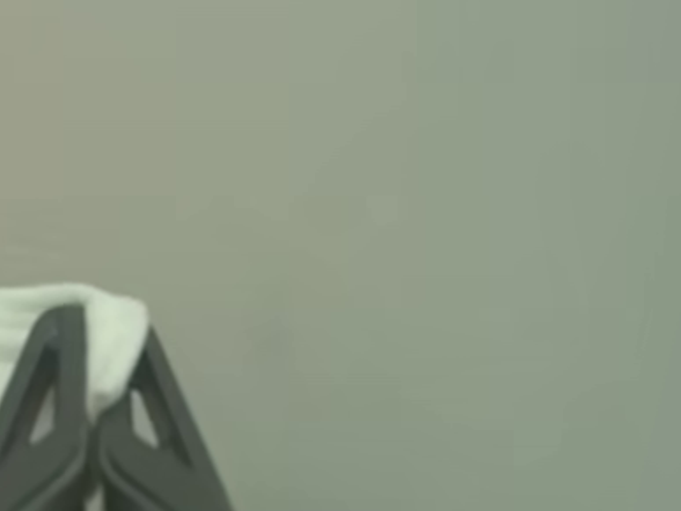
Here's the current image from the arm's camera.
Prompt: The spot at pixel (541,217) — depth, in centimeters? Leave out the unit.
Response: 61.5

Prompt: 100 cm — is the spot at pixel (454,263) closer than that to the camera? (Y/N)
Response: Y

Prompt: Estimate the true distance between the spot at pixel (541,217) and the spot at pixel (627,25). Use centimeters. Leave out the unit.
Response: 12.3

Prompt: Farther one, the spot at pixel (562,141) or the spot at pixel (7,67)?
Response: spot at pixel (562,141)

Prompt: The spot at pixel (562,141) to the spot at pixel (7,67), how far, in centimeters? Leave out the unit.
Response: 34.3

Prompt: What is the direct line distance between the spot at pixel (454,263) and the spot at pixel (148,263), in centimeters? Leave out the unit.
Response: 19.7

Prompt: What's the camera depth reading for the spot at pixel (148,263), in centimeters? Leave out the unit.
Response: 54.7

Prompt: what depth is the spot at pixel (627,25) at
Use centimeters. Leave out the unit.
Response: 58.7

